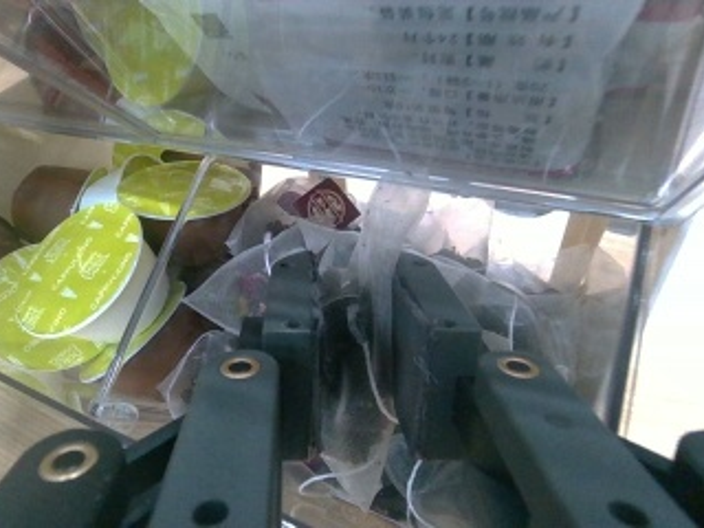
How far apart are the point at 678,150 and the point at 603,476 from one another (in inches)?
2.65

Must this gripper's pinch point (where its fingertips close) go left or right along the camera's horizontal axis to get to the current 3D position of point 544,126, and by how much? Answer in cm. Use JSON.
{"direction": "right", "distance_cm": 3.6}

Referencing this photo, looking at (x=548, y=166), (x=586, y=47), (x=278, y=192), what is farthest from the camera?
(x=278, y=192)

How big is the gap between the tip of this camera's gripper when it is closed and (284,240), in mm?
64

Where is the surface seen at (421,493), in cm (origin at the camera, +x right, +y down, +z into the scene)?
(1.6, 5.3, 11.2)

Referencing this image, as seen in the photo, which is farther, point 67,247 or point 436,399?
point 67,247

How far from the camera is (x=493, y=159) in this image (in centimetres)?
10.1

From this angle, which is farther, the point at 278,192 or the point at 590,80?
the point at 278,192

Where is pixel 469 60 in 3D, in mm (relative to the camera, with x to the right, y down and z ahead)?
(20, -34, 82)

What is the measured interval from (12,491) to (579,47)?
95 mm

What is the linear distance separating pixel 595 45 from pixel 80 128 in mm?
157

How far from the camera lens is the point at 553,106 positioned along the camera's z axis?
8.5 centimetres

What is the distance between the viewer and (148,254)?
156 mm

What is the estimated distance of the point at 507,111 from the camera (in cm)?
8.9

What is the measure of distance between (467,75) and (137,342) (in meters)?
0.134

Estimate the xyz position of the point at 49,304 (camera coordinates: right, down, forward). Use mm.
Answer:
(-101, 14, 151)

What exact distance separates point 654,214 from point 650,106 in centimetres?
2.7

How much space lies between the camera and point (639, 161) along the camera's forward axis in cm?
9.5

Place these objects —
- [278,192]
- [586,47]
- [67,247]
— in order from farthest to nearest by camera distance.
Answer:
[278,192] > [67,247] > [586,47]

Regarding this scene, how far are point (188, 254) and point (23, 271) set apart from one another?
61mm

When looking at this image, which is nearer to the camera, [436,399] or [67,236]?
[436,399]

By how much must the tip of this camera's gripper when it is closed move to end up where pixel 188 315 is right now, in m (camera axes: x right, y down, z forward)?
(-0.060, 0.013, 0.060)

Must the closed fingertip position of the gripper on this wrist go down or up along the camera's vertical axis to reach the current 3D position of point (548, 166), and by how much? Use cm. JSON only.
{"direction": "up", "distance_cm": 2.6}

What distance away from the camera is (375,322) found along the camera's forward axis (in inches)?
3.62

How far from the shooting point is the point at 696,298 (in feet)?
0.832

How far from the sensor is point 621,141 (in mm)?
92

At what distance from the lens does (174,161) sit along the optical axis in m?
0.212
